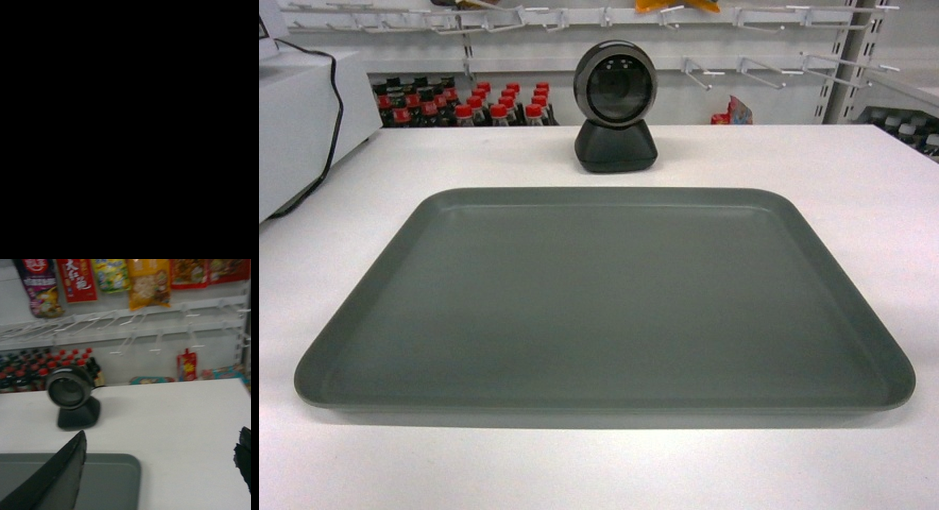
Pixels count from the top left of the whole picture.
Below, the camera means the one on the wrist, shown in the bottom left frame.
How far is the scanner at <74, 396> from my fingertips in m? Format: JSON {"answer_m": 0.378}
